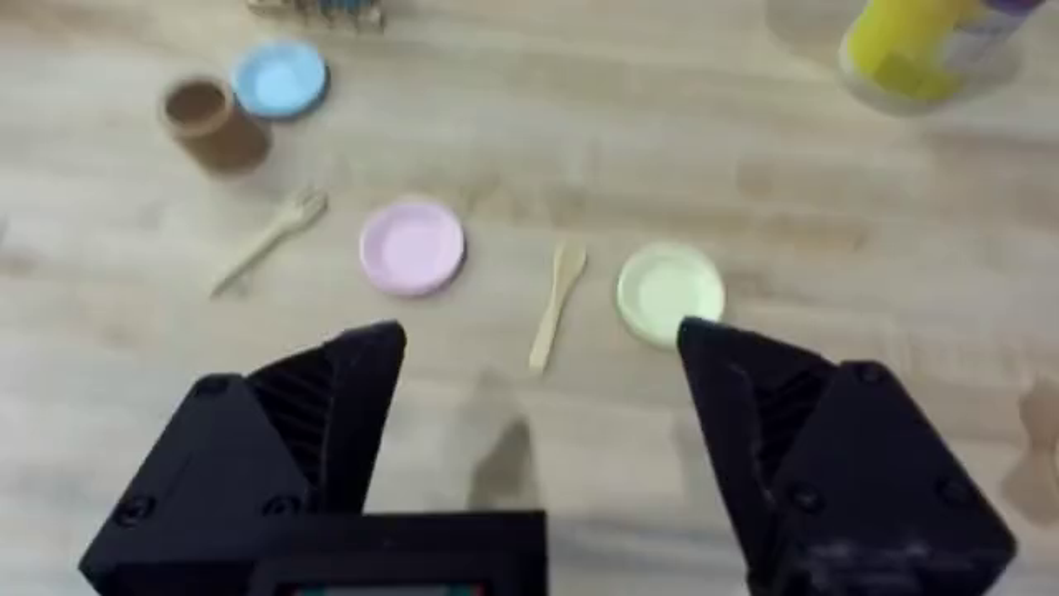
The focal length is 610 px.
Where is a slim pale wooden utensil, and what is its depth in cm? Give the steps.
Location: (558, 307)
Endpoints: (532, 371), (575, 242)
Apparent size = sqrt((575 - 532)**2 + (371 - 242)**2) = 136 px
Actual size ~ 10.8 cm
Depth = focal length * actual size / apparent size = 610 * 10.8 / 136 = 48.4 cm
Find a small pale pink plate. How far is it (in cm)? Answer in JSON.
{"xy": [411, 247], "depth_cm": 46.5}
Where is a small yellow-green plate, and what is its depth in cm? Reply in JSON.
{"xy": [670, 293], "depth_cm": 45.3}
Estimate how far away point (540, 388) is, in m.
0.43
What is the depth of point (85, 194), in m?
0.48
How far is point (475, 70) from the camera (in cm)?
54.1
